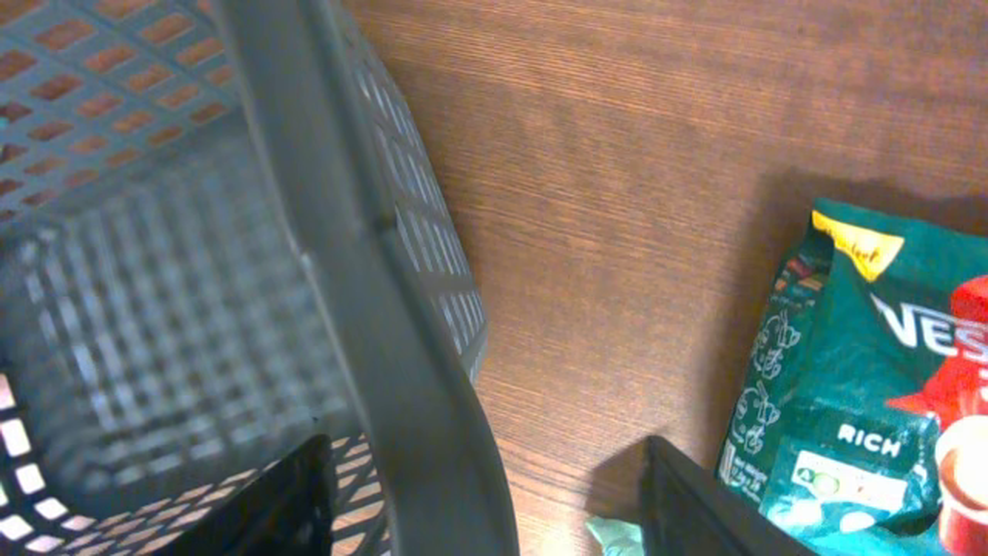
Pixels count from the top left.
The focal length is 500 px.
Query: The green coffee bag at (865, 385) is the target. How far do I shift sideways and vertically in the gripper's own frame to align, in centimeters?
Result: 18.7 centimeters right and 8.1 centimeters down
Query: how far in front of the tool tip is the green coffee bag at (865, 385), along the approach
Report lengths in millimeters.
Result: approx. 132 millimeters
